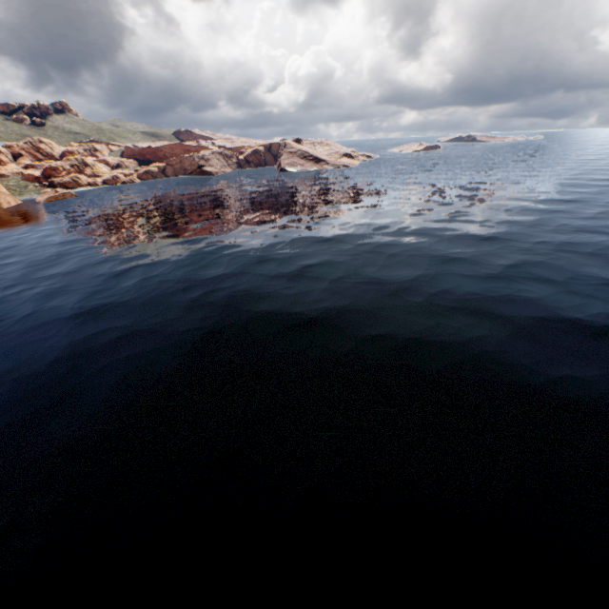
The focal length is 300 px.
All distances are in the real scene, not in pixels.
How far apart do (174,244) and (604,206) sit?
216 feet

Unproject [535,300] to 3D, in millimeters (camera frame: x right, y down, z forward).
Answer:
(18259, -339, 24094)

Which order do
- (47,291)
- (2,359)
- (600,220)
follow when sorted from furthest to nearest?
(600,220) > (47,291) > (2,359)

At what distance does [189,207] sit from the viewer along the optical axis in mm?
64438

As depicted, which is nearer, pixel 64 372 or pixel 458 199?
pixel 64 372

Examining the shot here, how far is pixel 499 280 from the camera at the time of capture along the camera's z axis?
2753 centimetres

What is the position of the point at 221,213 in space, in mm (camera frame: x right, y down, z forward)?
(-15859, -17309, 58000)

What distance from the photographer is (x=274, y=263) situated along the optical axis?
34.2 m

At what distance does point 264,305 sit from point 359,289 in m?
8.62

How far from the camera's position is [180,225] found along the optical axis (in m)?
51.3

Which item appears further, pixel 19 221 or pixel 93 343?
pixel 19 221

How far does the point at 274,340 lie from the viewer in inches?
842

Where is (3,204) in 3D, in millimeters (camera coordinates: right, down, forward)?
(-75725, -25242, 76562)

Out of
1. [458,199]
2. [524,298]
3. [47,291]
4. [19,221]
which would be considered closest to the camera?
[524,298]

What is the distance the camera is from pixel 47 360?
20766 mm

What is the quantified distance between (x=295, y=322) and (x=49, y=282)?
28798 millimetres

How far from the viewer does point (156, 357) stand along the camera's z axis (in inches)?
802

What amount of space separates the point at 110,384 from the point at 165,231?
3595cm

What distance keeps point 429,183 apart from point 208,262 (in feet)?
207

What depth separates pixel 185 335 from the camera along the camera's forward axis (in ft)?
73.7

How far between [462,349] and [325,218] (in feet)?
118

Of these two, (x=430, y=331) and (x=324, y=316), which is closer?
(x=430, y=331)

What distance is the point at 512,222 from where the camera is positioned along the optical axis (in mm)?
42844
